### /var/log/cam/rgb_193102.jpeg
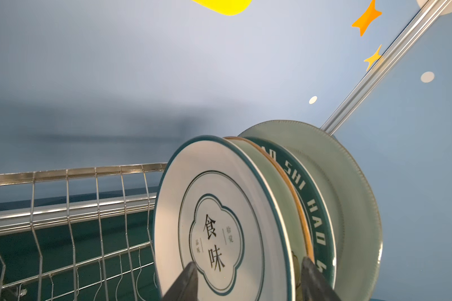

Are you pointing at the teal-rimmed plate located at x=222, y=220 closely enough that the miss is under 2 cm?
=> no
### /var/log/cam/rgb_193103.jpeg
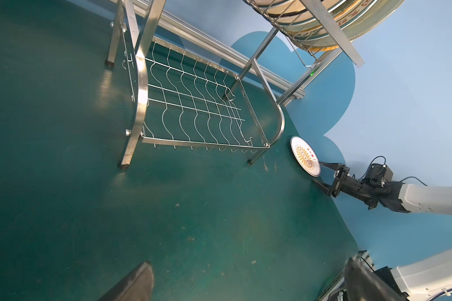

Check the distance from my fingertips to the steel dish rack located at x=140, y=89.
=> The steel dish rack located at x=140, y=89 sits 22.2 cm from the gripper's fingertips.
